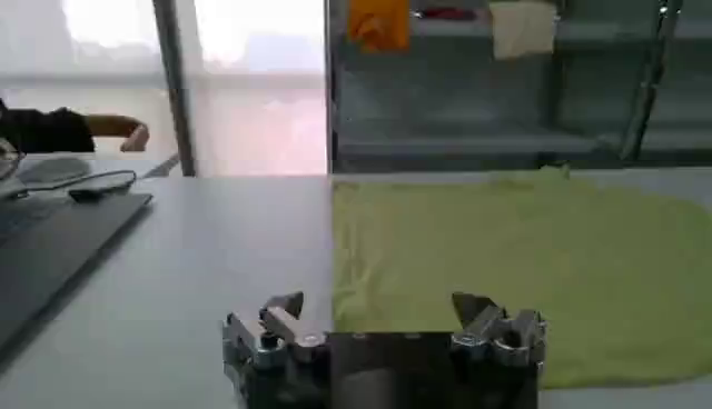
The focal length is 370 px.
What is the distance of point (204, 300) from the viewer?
0.319m

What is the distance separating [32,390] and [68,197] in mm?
367

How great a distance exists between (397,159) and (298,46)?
0.658 meters

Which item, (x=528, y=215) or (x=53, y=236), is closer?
(x=53, y=236)

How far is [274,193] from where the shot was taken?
22.49 inches

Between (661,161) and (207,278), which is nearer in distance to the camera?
(207,278)

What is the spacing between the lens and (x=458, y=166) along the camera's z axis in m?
1.608

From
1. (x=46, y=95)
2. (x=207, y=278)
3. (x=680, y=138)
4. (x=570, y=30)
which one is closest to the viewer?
(x=207, y=278)

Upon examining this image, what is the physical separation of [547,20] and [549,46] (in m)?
0.074

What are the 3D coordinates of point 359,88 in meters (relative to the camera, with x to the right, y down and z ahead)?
(0.011, -0.492, 1.493)

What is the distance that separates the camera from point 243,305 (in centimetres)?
31.3

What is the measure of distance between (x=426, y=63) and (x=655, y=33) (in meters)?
0.725

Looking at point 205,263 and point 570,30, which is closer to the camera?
point 205,263

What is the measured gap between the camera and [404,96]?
1.518 m

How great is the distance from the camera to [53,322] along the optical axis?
290mm

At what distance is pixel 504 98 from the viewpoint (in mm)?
1554

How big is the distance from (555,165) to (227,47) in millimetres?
1520

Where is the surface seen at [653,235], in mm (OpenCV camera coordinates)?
(359, 31, 441)

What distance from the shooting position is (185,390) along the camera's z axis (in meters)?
0.230

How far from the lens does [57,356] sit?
257 mm

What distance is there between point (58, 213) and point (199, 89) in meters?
1.368

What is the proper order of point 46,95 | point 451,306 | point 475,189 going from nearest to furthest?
point 451,306, point 475,189, point 46,95

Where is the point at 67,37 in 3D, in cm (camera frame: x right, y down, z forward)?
(-124.9, -74.1, 157.1)
